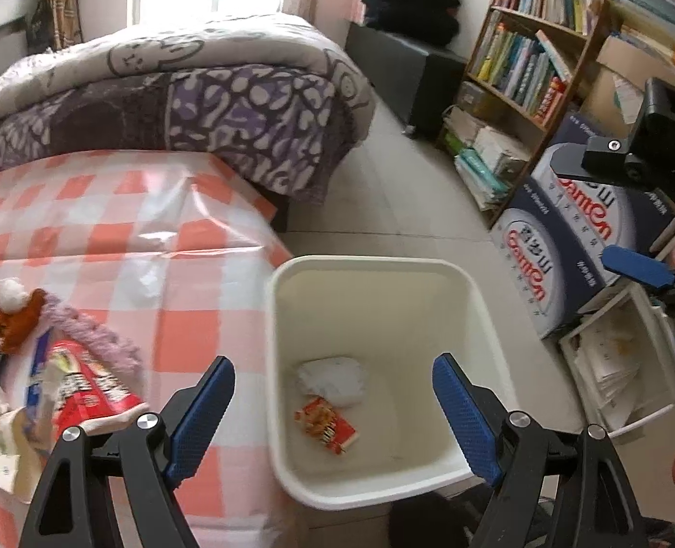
I want to know how far the red-and-white snack wrapper located at [91, 388] is from the camera. Use millimetres. Format: JSON
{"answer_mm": 137}
For my depth test, please say which of the crumpled white tissue located at [333, 381] and the pink-and-white checked cloth located at [113, 234] is the farther object. Format: JSON
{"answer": "crumpled white tissue"}
Camera-to-purple patterned quilt located at [224, 108] range, in millimetres? Format: JSON
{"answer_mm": 388}
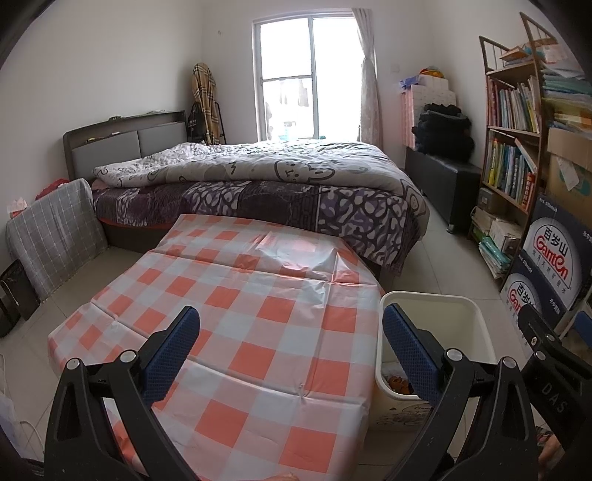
I want to know how far the bin located at [477, 326] is from the camera. Use millimetres. Format: JSON
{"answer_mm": 309}
For my depth test, please say which of the orange-and-white checked cloth located at [237, 307] and the bed located at [259, 184] is the farther object. Format: JSON
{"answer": "bed"}
Camera-to-point [125, 285] range, in millimetres? Format: JSON
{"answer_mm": 450}
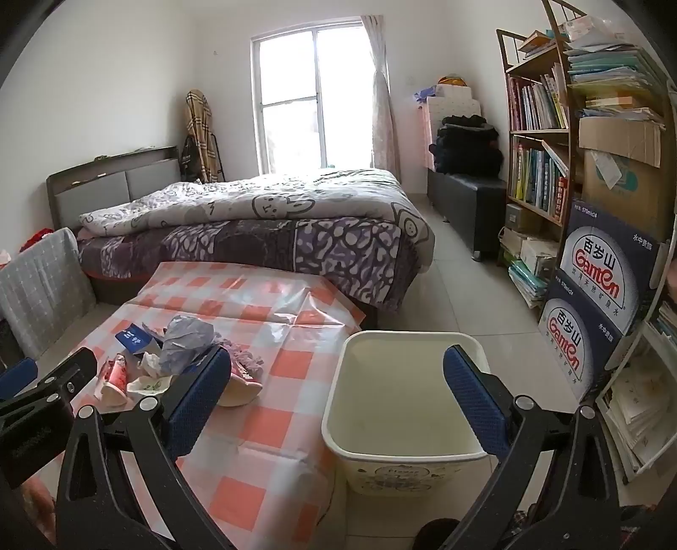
I want to know how far the black bench located at [470, 207] is from the camera. Use millimetres. Format: JSON
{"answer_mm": 1168}
For my depth test, please say which of point [328, 86] and the white bin located at [402, 401] is the farther object. Format: JSON
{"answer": "point [328, 86]"}
Camera-to-point [459, 137] range, in millimetres? Format: JSON
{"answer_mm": 1454}
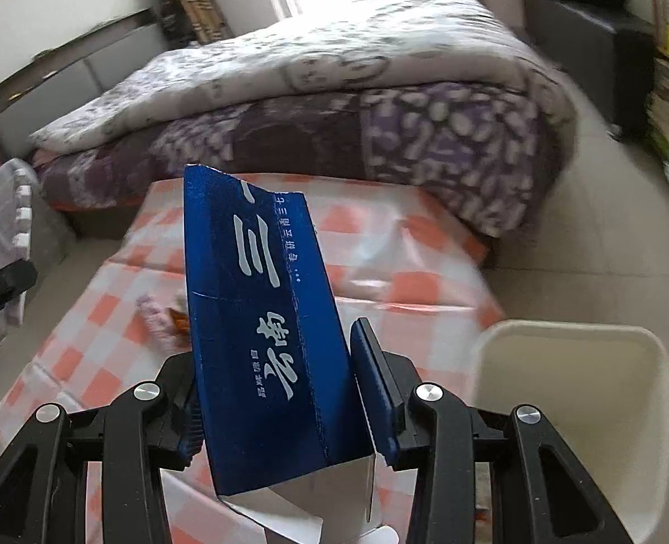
I want to know how far the blue carton located at [260, 314] is from the camera. Use millimetres. Format: JSON
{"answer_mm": 97}
For my depth test, please say which of point [243, 295] and point [320, 34] is the farther object. Format: JSON
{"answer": "point [320, 34]"}
Camera-to-point [66, 149] range, in millimetres? Format: JSON
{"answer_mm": 1013}
